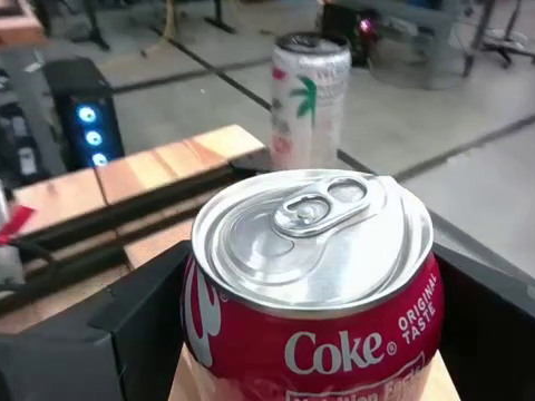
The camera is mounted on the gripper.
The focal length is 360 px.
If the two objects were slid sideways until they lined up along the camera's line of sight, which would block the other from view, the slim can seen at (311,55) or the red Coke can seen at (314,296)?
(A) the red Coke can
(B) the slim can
A

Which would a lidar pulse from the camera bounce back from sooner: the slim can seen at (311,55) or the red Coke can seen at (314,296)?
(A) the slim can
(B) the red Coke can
B

